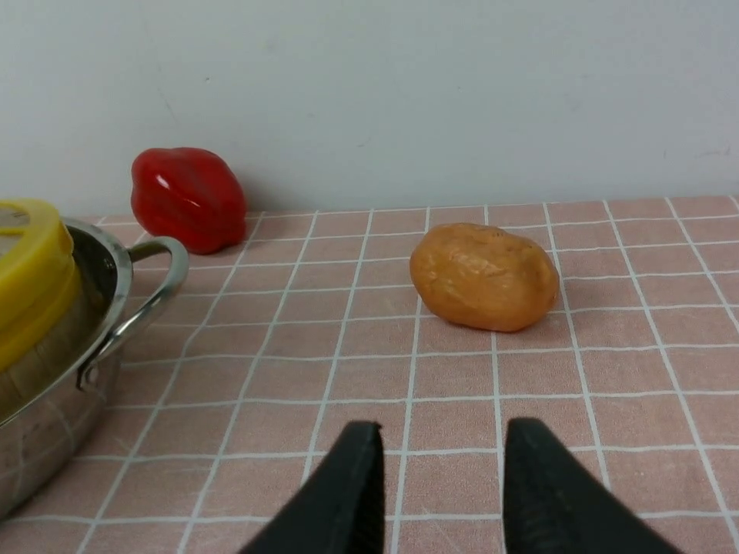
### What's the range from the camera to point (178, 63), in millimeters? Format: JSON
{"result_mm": 548}

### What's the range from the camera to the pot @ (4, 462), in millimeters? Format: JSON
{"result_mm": 304}

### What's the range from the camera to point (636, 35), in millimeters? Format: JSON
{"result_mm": 487}

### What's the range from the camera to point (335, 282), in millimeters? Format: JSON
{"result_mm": 486}

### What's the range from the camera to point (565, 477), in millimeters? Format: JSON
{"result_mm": 91}

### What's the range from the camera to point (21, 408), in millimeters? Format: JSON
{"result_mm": 296}

